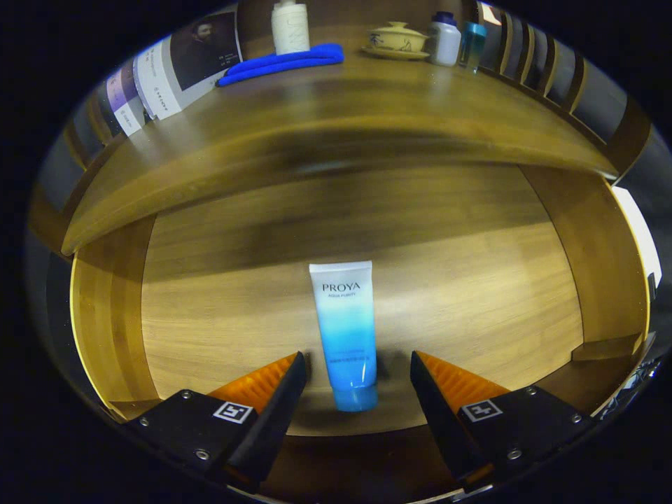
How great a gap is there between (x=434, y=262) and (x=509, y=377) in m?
0.146

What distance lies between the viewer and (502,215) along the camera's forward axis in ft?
0.642

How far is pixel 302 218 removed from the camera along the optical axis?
207mm

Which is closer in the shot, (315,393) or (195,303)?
(315,393)

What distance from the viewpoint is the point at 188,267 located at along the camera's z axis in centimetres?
19.5

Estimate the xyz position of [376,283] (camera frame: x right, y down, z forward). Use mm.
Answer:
(31, 28, 177)

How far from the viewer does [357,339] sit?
14.2 cm

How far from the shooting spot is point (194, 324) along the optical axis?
0.558ft

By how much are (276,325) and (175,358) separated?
12.0cm

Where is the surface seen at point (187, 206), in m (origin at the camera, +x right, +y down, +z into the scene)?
(-0.180, -0.064, 0.229)

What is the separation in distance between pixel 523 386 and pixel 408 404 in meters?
0.119

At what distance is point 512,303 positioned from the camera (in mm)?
157

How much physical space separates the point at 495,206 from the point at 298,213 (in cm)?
20.8

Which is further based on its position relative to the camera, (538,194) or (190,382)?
(538,194)

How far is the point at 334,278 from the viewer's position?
0.170 metres

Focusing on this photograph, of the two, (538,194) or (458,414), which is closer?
(458,414)

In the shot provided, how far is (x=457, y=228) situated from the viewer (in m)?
0.192

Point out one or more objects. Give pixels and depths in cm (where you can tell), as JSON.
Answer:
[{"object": "blue cloth", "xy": [283, 61]}, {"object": "lidded cup", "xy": [397, 38]}, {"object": "counter", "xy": [350, 119], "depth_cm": 9.4}, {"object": "white bottle", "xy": [290, 26]}]
